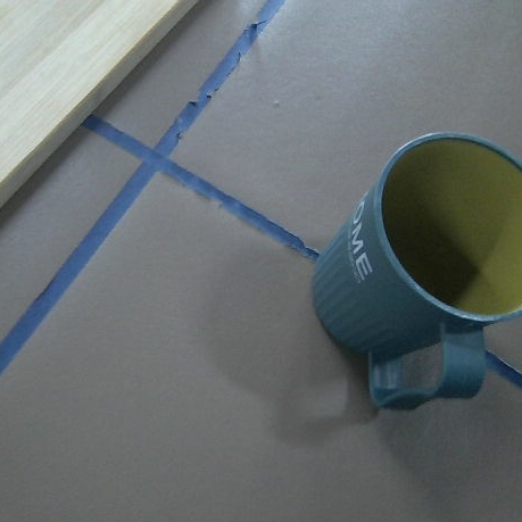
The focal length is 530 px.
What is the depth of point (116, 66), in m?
0.31
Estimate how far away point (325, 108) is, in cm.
34.5
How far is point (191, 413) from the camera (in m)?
0.26
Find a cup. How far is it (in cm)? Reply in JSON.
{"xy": [446, 250], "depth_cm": 28.3}
